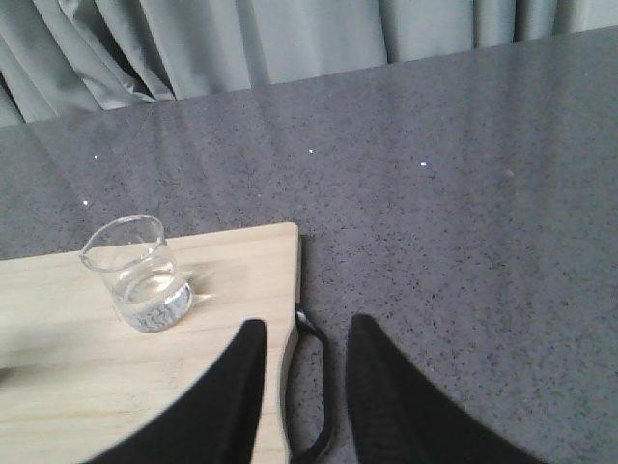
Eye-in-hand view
Which side of the fingers is the black loop handle on, and how far over? (in centimetres) -> 0.3 left
If we only count the gripper's forward direction, how far is the black loop handle from the fingertips? (in centimetres) Just the number. -> 15.3
